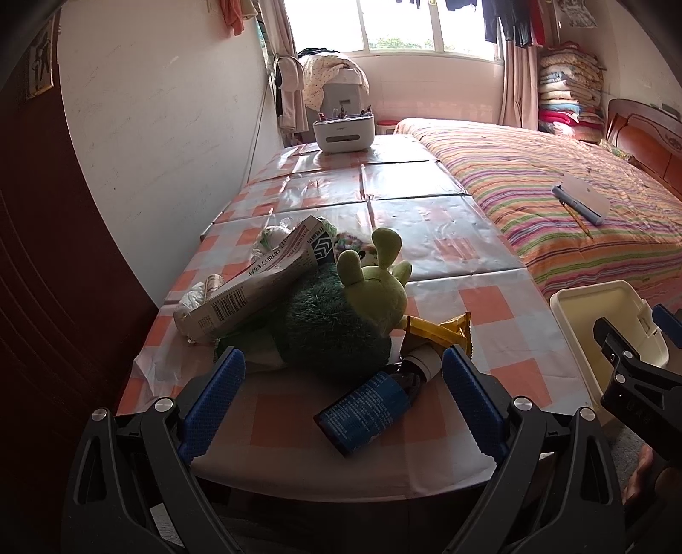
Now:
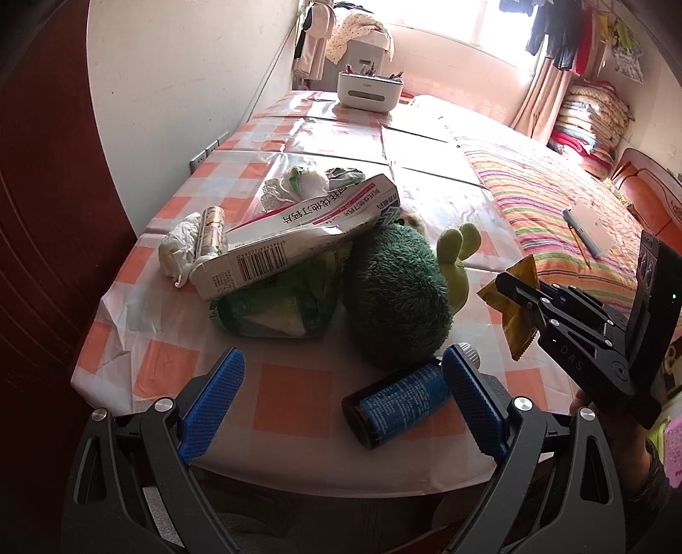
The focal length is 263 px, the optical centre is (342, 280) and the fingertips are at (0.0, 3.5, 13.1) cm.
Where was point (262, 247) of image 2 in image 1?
[228, 294]
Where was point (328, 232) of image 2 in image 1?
[273, 272]
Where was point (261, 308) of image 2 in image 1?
[248, 347]
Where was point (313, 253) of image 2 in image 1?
[264, 291]
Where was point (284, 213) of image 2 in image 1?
[251, 268]
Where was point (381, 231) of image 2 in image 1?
[323, 263]
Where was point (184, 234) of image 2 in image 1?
[190, 301]
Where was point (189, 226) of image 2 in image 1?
[194, 294]
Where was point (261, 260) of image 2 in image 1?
[229, 303]
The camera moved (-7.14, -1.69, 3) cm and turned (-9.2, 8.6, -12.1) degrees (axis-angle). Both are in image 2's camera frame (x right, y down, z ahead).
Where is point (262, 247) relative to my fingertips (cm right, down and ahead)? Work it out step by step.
Match in image 1: (228, 294)
Lens distortion: too large to triangulate
Depth ≈ 16.0 cm
Right of the camera ≈ -5.1 cm
Down from the camera ≈ -2.1 cm
Offset = (right, down, depth) − fingertips = (-5.1, -2.1, 16.0) − (0.0, 3.5, 13.1) = (-5.1, -5.6, 2.9) cm
If I closed now, would that point be between the fingertips? no
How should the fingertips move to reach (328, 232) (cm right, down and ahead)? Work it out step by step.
Match in image 1: (273, 272)
Lens distortion: small
Without the rotation = (273, 272) rotated by (9.2, -8.6, 12.1) degrees = (235, 208)
Parallax in x = 235 − 328 = -93 px
Pixels from centre = 235 − 342 = -107 px
Depth = (focal length × move right − pixels from centre × move ahead) / parallax = (263 × (-7.14) − (-107) × 3) / (-93) = (-1877.82 − (-321)) / (-93) = -1556.82 / (-93) = 16.7 cm
Right of the camera = (x − centre x) × depth / focal length = (328 − 342) × 16.7 / 263 = -0.9 cm
Down from the camera = (y − centre y) × depth / focal length = (232 − 280) × 16.7 / 263 = -3.0 cm
Offset = (right, down, depth) − fingertips = (-0.9, -3.0, 16.7) − (0.0, 3.5, 13.1) = (-0.9, -6.5, 3.6) cm
If I closed now, would that point be between the fingertips? no
